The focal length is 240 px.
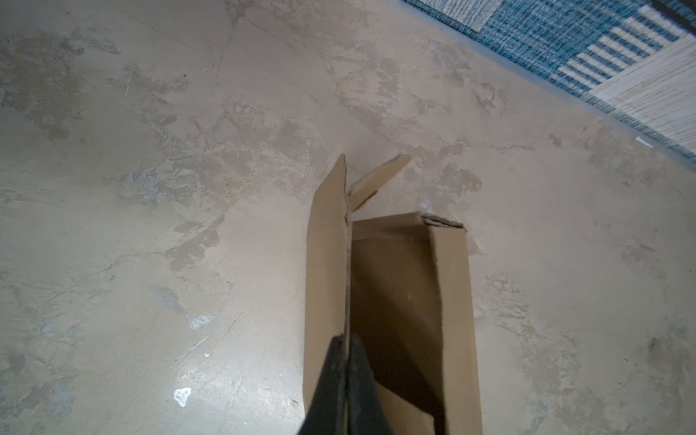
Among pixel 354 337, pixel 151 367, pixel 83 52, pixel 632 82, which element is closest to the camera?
pixel 354 337

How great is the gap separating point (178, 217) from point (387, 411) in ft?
0.883

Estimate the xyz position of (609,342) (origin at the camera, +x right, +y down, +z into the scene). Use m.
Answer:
(0.380, 0.171, 0.349)

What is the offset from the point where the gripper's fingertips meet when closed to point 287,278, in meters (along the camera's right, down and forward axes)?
(-0.065, 0.019, 0.192)

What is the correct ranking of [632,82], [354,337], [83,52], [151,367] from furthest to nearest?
[632,82] > [83,52] > [151,367] > [354,337]

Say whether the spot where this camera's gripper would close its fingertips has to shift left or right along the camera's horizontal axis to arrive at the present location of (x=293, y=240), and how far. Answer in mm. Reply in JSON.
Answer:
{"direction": "left", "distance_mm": 60}

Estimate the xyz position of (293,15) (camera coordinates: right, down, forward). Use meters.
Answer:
(-0.067, -0.249, 0.327)

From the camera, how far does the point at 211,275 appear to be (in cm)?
27.3

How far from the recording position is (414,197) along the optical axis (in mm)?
324

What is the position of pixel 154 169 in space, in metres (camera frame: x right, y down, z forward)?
(-0.214, -0.047, 0.276)

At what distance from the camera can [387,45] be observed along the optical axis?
34.5cm

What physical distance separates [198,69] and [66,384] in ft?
1.118

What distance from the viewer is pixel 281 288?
0.284m

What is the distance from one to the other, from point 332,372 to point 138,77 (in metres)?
0.371

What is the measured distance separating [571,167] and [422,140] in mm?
244

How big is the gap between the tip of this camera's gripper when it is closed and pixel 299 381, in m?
0.225

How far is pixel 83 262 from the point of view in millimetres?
255

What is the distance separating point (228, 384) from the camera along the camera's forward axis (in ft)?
0.865

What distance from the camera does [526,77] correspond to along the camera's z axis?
383 millimetres

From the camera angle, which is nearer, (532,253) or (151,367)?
(151,367)

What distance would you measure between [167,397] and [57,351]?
0.373 ft

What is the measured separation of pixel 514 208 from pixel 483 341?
176 mm

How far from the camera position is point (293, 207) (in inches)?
11.68

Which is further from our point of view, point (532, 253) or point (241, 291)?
point (532, 253)

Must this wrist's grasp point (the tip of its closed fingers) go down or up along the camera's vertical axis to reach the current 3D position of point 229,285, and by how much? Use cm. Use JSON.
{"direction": "down", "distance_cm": 2.4}

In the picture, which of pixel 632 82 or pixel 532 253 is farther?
pixel 632 82

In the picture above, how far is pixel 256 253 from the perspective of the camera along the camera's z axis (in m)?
0.283
